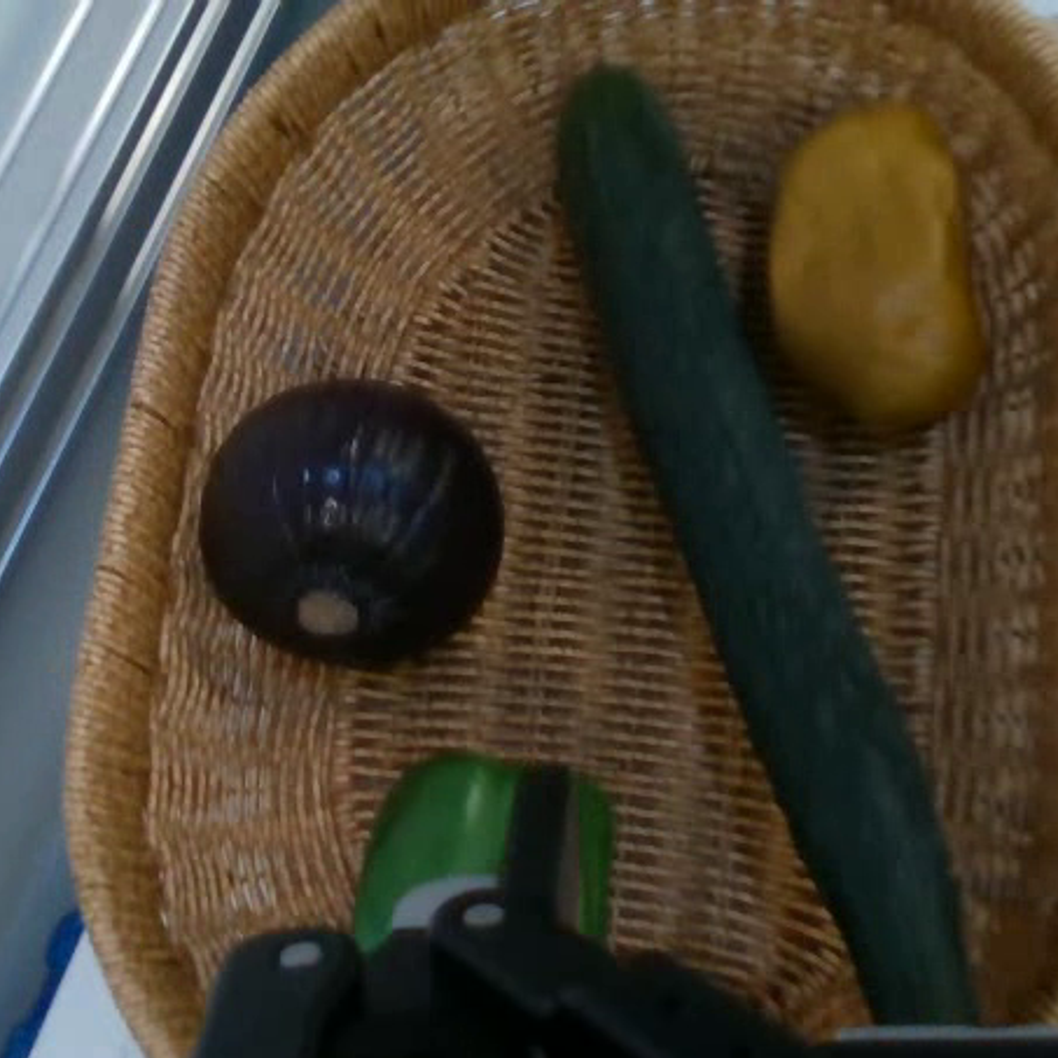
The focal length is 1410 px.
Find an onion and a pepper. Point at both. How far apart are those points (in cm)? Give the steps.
Onion: pixel (349, 517), depth ≈ 35.6 cm
Pepper: pixel (482, 846), depth ≈ 33.4 cm
Gap across the image ≈ 8.6 cm
Depth gap = 35.6 − 33.4 = 2.2 cm
Distance = √(gap across the image² + depth gap²) = √(8.6² + 2.2²) = 8.9 cm
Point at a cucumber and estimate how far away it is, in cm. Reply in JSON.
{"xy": [769, 550], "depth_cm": 35.7}
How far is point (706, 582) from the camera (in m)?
0.366
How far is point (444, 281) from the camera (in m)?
0.450
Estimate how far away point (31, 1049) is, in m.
0.415
